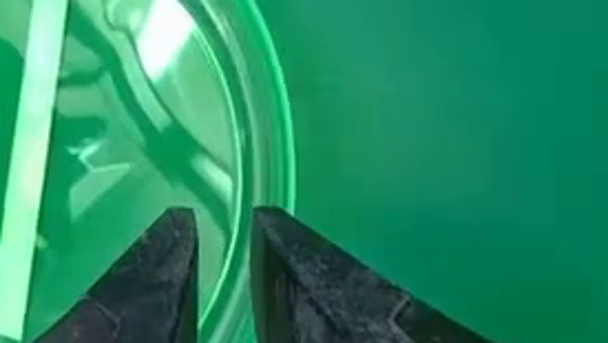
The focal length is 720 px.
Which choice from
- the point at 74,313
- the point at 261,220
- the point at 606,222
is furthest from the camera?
the point at 606,222

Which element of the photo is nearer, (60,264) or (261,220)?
(261,220)

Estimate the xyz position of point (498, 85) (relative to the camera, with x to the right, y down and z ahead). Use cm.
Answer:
(3.7, -1.7, 14.8)

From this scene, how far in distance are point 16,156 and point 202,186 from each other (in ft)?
0.187

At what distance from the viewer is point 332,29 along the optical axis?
0.527ft

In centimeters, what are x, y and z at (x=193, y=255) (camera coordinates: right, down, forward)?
(-1.4, 1.0, 8.7)

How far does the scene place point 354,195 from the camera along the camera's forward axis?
0.156 m

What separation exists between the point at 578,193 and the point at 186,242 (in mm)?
84

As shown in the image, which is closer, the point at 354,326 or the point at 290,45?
the point at 354,326

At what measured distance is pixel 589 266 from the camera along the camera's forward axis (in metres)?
0.143

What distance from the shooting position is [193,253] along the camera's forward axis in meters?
0.087

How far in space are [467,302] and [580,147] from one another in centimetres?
3.6

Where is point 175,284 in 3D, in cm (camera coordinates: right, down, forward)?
(-1.4, 1.2, 7.6)

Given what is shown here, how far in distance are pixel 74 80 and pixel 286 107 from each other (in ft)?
0.189

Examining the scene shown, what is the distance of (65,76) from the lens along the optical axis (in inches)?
7.02

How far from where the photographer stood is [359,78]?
0.158m

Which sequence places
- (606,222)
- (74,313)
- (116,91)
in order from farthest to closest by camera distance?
(116,91), (606,222), (74,313)

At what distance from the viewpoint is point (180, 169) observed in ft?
0.547

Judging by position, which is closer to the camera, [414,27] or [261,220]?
[261,220]

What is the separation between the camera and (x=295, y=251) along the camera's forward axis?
0.088 metres

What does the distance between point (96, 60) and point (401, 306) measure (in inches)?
4.91

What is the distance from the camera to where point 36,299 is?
0.179 m
